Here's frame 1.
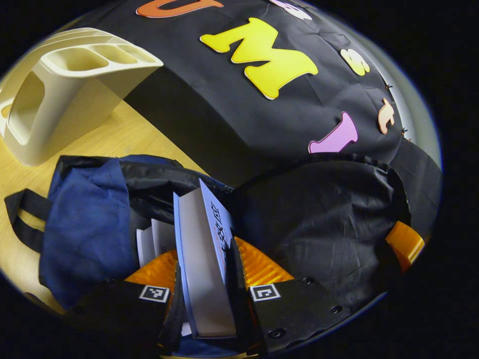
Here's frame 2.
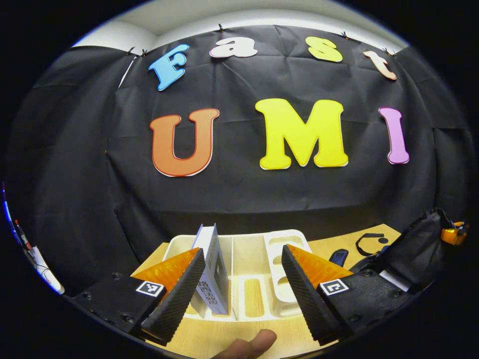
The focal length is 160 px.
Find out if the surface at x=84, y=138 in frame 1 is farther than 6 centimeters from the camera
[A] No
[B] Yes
B

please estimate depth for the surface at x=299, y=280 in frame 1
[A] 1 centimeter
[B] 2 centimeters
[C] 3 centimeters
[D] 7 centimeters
D

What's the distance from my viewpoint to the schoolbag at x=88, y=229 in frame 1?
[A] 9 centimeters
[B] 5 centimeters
A

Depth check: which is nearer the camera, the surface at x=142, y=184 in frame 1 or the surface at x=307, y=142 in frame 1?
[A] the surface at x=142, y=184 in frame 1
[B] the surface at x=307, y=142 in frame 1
A

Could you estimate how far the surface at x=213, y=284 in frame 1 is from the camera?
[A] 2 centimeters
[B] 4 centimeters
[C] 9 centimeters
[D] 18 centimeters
C

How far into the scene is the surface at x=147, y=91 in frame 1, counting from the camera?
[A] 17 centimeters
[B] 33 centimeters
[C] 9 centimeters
B

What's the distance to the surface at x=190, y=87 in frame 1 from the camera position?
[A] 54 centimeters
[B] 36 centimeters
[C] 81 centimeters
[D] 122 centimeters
B

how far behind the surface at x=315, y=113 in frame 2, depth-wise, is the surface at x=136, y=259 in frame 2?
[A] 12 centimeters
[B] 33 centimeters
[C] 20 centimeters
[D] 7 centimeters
A

